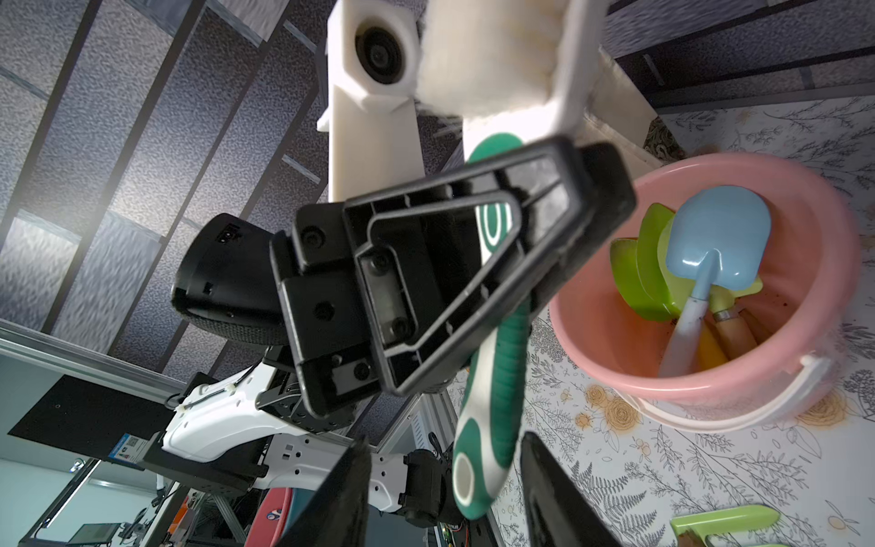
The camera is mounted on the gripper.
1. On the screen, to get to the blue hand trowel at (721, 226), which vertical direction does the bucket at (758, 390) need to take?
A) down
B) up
B) up
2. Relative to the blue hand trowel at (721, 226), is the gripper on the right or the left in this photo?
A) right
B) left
B) left
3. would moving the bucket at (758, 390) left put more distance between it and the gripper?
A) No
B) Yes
A) No
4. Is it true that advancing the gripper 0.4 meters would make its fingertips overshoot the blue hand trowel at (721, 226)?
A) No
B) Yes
B) Yes
